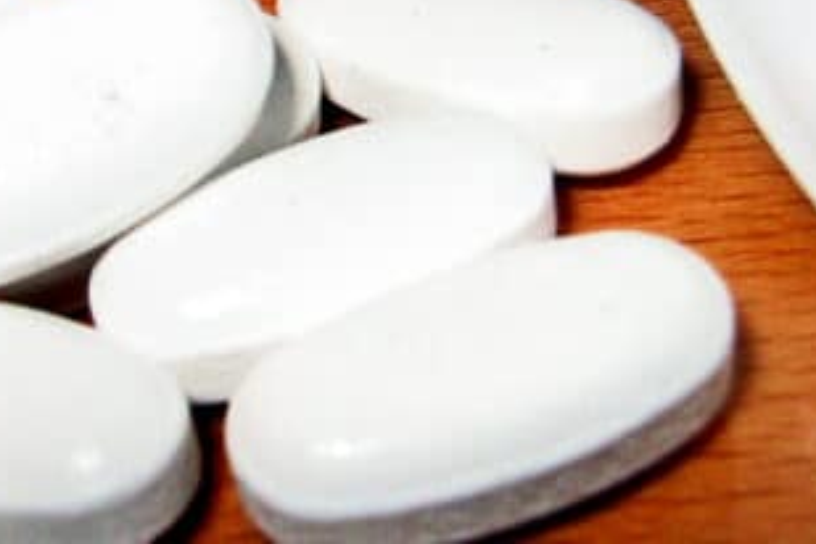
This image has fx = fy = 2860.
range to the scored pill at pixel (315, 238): 10.9cm
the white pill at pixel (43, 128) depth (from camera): 11.0cm
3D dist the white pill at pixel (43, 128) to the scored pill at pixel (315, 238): 1.1cm
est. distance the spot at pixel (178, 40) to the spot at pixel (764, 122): 2.5cm
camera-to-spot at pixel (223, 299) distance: 10.8cm
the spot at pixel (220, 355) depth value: 10.7cm
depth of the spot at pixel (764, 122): 11.7cm
